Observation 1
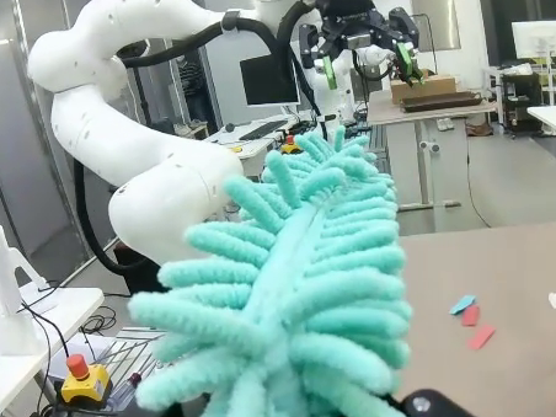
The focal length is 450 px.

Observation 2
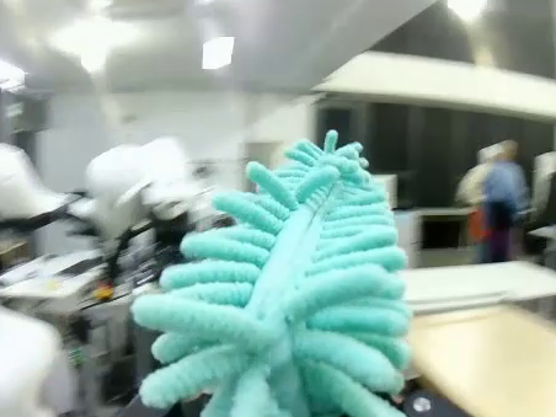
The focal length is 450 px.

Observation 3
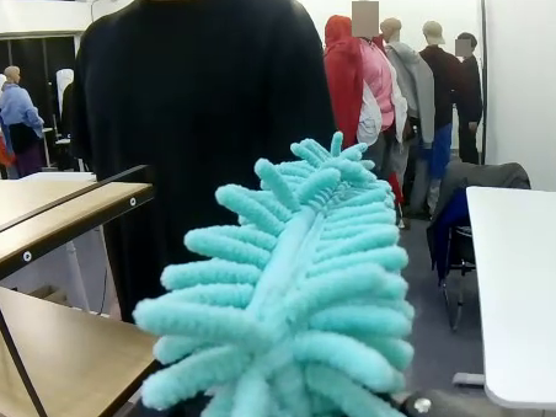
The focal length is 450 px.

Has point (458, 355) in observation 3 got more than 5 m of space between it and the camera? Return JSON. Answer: {"answer": false}
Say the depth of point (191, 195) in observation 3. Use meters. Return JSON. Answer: {"answer_m": 0.64}
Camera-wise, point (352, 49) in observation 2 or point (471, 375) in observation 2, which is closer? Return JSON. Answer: {"answer": "point (471, 375) in observation 2"}
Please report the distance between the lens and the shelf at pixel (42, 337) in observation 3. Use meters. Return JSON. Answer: {"answer_m": 0.48}
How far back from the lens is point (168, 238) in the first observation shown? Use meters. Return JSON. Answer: {"answer_m": 0.62}
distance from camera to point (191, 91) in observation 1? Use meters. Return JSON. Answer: {"answer_m": 5.80}
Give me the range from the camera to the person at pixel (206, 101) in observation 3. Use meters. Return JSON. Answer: {"answer_m": 0.59}
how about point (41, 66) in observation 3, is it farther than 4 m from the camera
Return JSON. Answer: {"answer": true}
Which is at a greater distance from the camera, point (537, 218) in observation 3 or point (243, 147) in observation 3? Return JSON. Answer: {"answer": "point (537, 218) in observation 3"}
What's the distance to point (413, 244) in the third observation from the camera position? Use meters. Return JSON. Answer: {"answer_m": 3.03}
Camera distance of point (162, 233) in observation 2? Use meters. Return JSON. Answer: {"answer_m": 0.67}
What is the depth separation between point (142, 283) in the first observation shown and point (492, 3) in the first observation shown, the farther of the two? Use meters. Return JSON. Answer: {"answer_m": 3.44}
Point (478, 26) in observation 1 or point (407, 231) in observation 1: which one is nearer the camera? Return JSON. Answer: {"answer": "point (407, 231) in observation 1"}
